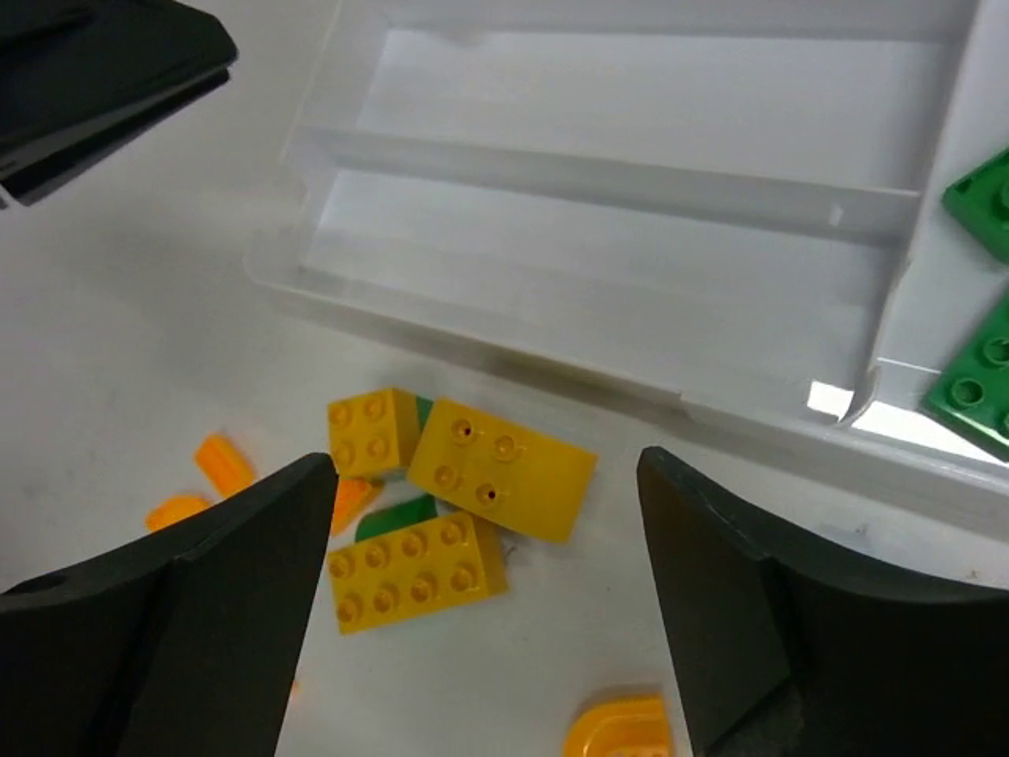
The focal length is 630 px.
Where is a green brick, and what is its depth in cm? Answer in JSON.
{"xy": [968, 398], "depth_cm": 19.4}
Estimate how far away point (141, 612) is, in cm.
7.2
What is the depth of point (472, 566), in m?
0.217
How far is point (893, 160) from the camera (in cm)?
22.2
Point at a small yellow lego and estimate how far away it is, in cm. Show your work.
Pixel: (502, 472)
Edges: (421, 441), (580, 502)
Size in the image = √((580 - 421)² + (502 - 441)²) = 170 px
Real size ≈ 5.8 cm
Depth = focal length × real size / size in the image = 630 × 5.8 / 170 = 21.5 cm
